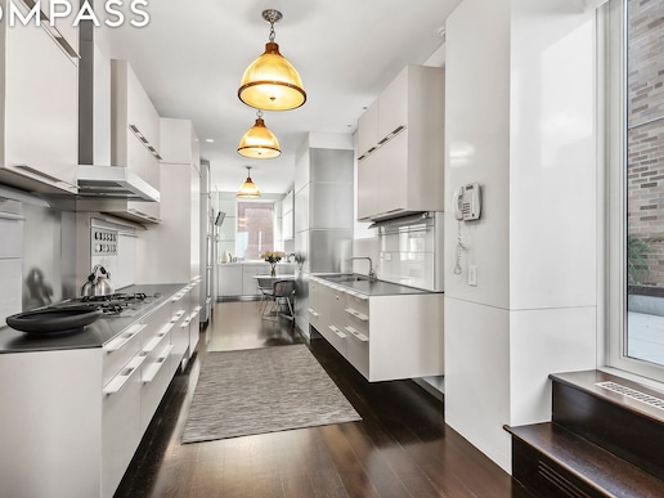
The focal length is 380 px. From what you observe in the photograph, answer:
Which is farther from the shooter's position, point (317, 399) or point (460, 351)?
point (317, 399)

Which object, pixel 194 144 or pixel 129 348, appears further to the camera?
pixel 194 144

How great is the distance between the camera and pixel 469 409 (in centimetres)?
238

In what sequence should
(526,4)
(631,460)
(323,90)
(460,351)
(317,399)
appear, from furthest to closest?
(323,90) > (317,399) > (460,351) > (526,4) > (631,460)

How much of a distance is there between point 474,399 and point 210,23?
306cm

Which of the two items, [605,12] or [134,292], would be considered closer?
[605,12]

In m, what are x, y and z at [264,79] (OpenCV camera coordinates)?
(-0.41, -1.04, 2.34)

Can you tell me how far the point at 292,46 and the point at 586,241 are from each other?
2.50 m

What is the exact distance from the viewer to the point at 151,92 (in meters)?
3.87

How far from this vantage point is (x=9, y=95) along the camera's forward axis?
54.2 inches

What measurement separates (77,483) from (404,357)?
213 centimetres

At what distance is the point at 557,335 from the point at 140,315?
2.27m

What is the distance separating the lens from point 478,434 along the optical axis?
2.29 m

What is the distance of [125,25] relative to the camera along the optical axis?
271 centimetres

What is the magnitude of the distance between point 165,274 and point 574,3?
3873 millimetres

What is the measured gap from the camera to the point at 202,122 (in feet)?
16.0

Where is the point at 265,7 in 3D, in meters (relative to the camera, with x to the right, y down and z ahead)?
(-0.44, -1.59, 2.53)

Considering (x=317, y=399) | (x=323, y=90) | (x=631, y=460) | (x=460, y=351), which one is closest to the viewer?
(x=631, y=460)

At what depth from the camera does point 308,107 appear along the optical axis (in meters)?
4.32

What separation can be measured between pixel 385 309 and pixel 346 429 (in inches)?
34.7

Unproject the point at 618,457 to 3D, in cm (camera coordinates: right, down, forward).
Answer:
(128, 93, 172)

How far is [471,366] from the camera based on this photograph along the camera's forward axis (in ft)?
7.75

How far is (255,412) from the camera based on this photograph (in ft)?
9.24
